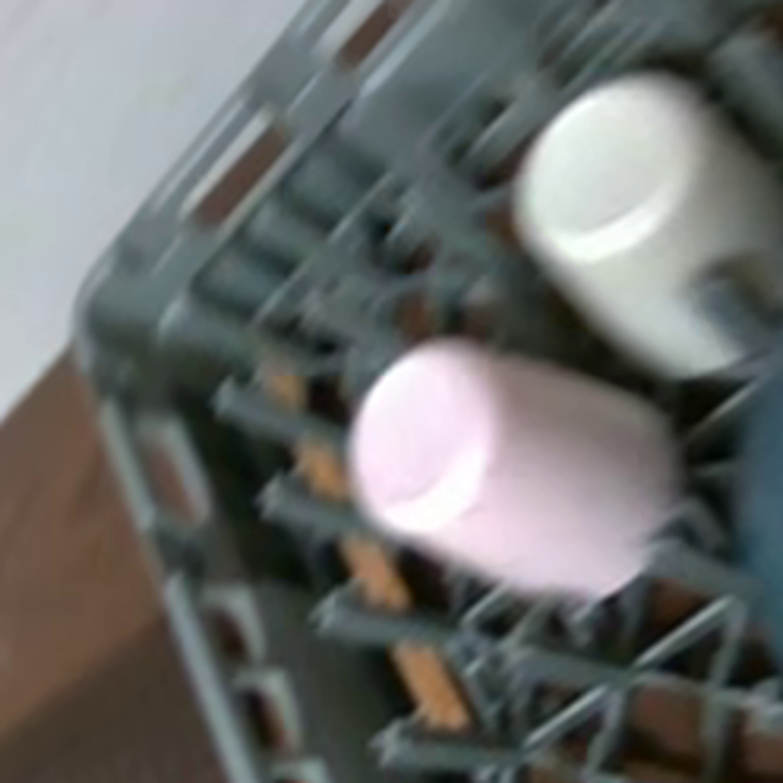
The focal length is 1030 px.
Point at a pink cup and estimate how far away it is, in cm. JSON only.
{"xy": [516, 465], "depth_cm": 28.2}
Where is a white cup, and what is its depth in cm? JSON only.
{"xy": [655, 203], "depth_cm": 28.6}
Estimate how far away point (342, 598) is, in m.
0.41
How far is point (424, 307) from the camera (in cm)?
46.4
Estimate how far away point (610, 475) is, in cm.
30.3
